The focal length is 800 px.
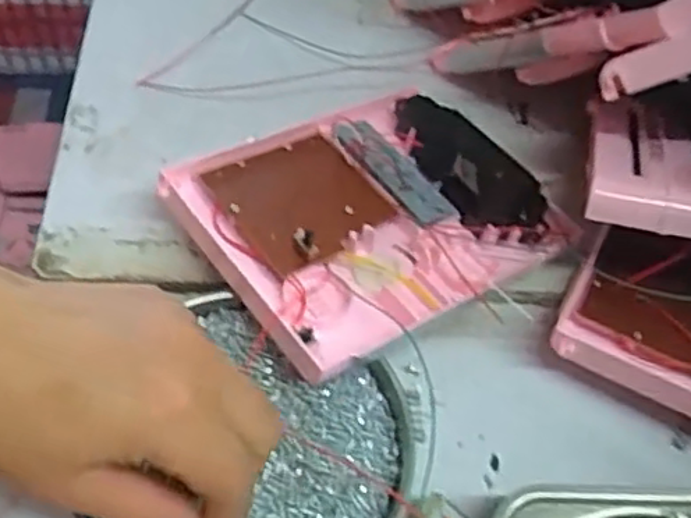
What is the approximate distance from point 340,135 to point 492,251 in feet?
0.32

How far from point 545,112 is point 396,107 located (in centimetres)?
9.2

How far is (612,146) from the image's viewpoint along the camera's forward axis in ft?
1.24

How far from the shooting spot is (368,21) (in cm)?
50.7

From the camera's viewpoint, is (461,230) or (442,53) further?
(442,53)

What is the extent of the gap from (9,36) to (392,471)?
3.914ft

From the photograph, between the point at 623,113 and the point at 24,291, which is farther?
the point at 623,113

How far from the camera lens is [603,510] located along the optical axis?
12.29 inches

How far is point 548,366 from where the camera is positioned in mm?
383

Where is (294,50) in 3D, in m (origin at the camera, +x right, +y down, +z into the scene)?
(-0.030, -0.125, 0.477)

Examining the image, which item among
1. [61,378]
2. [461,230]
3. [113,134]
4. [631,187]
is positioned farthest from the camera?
[113,134]

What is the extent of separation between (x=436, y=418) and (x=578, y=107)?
20.4cm

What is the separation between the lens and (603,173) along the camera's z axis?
1.166 feet

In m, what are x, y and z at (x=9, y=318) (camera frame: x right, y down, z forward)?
(-0.111, 0.020, 0.263)

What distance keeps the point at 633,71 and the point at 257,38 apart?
0.763 feet

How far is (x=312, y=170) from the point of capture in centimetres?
40.4

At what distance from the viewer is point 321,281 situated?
0.35 meters

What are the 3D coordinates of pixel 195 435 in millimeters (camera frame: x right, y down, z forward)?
(-49, 57, 258)

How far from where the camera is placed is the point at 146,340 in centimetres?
26.7

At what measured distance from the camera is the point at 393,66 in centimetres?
46.5

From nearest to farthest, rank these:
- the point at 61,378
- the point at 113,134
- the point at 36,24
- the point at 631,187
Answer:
1. the point at 61,378
2. the point at 631,187
3. the point at 113,134
4. the point at 36,24

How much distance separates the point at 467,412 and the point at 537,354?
1.84 inches
